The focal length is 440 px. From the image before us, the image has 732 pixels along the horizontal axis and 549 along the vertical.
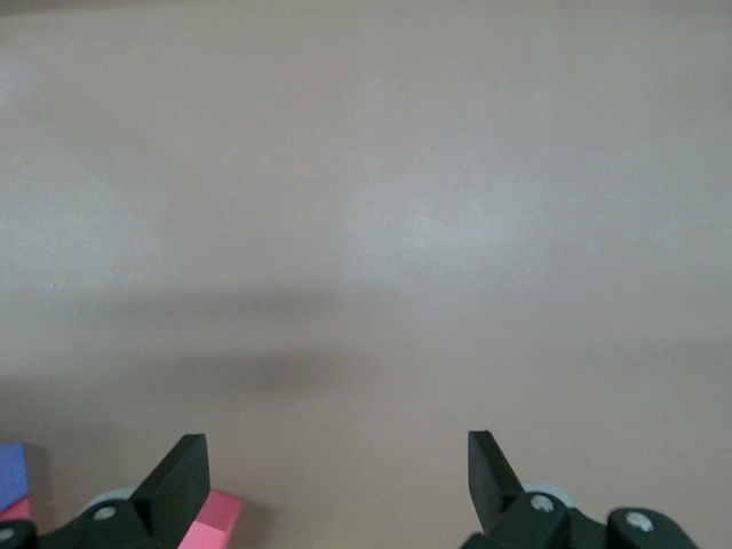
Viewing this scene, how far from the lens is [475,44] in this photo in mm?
491

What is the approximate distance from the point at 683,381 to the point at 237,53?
631 millimetres

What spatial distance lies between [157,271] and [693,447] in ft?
2.132

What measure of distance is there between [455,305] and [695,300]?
0.276 m

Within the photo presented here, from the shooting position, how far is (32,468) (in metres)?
0.506

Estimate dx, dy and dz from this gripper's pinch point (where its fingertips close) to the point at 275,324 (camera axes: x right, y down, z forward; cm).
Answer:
(-9.5, -0.5, 33.8)

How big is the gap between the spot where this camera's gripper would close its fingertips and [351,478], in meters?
0.386

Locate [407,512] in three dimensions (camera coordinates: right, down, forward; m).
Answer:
(0.045, 0.274, 0.510)

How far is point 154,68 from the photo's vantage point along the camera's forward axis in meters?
0.491

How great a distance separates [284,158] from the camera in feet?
1.624

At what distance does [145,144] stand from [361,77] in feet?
0.833

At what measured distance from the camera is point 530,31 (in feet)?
1.608

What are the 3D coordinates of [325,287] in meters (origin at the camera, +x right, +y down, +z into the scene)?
(-0.049, 0.013, 0.500)

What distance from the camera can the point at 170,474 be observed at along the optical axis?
0.121 meters

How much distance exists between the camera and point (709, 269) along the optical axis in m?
0.500

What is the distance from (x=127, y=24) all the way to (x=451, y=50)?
362mm

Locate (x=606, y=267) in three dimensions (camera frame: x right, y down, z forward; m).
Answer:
(0.271, -0.011, 0.500)

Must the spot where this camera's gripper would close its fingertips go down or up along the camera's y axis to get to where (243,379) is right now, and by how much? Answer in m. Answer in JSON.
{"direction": "down", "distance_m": 0.058}

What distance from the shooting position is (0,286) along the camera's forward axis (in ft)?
1.636

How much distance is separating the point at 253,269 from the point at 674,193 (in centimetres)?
48.4

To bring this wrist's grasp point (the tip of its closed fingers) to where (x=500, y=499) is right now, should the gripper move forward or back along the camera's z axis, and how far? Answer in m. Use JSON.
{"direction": "back", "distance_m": 0.050}

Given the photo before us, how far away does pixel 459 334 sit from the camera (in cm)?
50.3
